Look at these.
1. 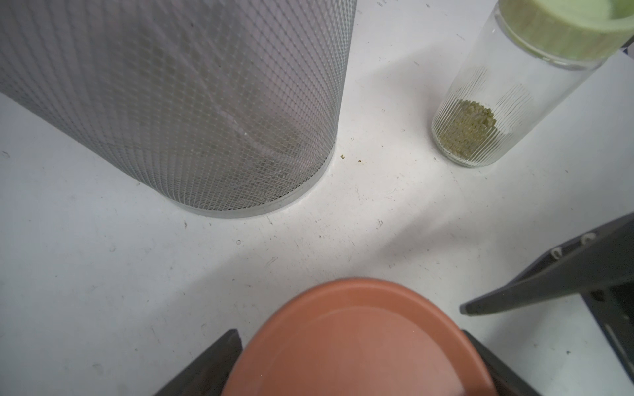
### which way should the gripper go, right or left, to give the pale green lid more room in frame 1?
left

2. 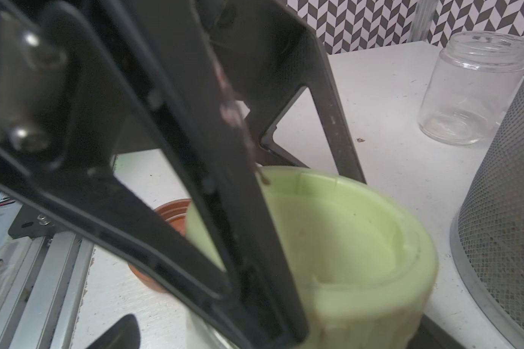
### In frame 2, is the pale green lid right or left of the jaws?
right

